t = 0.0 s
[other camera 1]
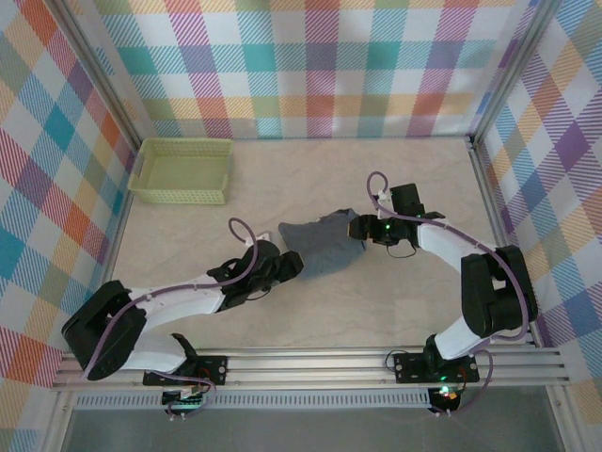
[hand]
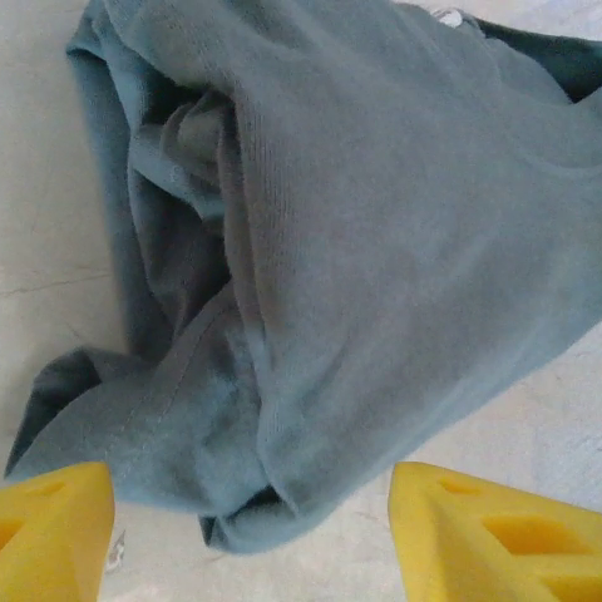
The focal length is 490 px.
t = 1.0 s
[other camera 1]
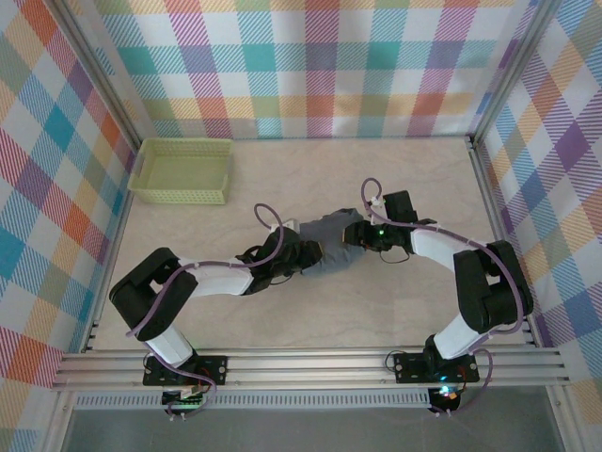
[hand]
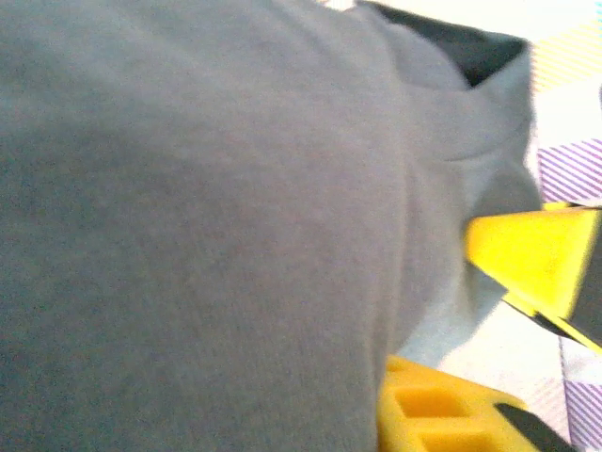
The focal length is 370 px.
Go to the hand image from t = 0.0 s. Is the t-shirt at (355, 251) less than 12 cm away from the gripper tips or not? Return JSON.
{"value": true}
